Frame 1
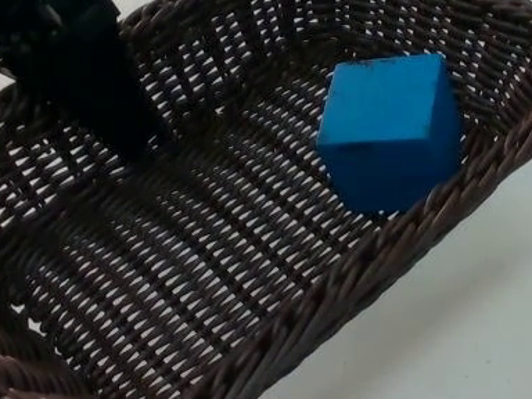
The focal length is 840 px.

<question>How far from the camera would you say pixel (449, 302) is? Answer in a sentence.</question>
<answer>Pixel (449, 302) sits 57.4cm from the camera.</answer>
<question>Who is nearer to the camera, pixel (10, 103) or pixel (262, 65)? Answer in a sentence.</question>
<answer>Comparing pixel (10, 103) and pixel (262, 65), the smaller distance from the camera belongs to pixel (10, 103).</answer>
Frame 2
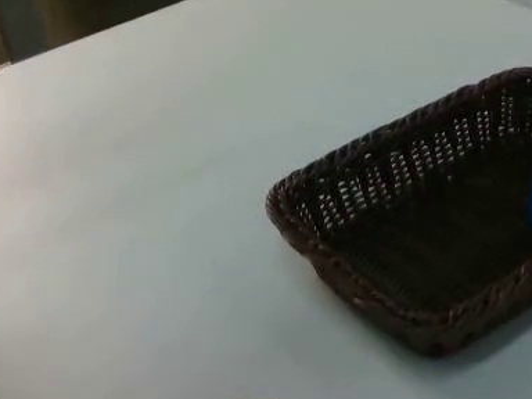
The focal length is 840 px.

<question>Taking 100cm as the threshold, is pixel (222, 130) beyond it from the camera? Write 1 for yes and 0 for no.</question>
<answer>0</answer>
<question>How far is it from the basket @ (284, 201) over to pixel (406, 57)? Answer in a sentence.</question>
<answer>Measured point to point, the basket @ (284, 201) and pixel (406, 57) are 34.3cm apart.</answer>
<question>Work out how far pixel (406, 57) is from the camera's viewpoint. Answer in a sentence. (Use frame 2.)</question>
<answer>Pixel (406, 57) sits 88.7cm from the camera.</answer>
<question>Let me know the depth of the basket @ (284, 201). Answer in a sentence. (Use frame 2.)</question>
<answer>The distance from the camera to the basket @ (284, 201) is 61.0cm.</answer>
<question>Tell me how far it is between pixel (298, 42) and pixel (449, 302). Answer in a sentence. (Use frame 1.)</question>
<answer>The real-world distance between pixel (298, 42) and pixel (449, 302) is approximately 20.4cm.</answer>
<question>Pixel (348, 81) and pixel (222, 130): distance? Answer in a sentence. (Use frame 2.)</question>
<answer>The distance separating pixel (348, 81) and pixel (222, 130) is roughly 14.6cm.</answer>
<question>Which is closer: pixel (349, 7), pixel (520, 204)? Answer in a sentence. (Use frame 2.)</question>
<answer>Checking pixel (349, 7) against pixel (520, 204), the one with less depth is pixel (520, 204).</answer>
